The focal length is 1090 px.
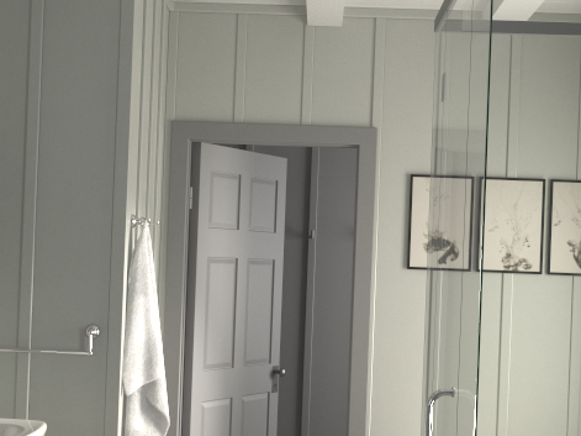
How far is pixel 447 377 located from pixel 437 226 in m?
0.58

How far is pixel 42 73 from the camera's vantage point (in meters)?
4.37

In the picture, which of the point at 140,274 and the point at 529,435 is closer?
the point at 529,435

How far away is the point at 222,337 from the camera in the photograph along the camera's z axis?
5.58m

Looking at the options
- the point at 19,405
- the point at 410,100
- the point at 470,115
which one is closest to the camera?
the point at 470,115

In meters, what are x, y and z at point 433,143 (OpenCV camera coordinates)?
(0.47, -0.24, 3.60)

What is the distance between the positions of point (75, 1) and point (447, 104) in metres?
1.81

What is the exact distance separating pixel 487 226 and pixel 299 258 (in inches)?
166

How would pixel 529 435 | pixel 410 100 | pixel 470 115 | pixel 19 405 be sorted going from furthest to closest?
pixel 410 100
pixel 19 405
pixel 470 115
pixel 529 435

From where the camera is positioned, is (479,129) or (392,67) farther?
(392,67)

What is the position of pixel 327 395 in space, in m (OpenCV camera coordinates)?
(0.22, 1.08, 6.60)

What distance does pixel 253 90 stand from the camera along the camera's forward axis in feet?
17.6

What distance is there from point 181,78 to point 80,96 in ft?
3.57

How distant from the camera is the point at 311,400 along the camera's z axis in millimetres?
6605

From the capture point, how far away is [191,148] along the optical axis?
544cm

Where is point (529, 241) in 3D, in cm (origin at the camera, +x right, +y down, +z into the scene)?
(54, 5, 245)

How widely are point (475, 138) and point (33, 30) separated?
2343 millimetres

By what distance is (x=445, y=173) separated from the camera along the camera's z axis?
3.21 metres

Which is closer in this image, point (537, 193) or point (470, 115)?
point (537, 193)

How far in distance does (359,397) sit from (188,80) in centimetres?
176

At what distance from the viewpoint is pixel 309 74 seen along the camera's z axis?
17.6 feet

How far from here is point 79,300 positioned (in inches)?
170

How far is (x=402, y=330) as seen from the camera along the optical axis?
5.31 meters
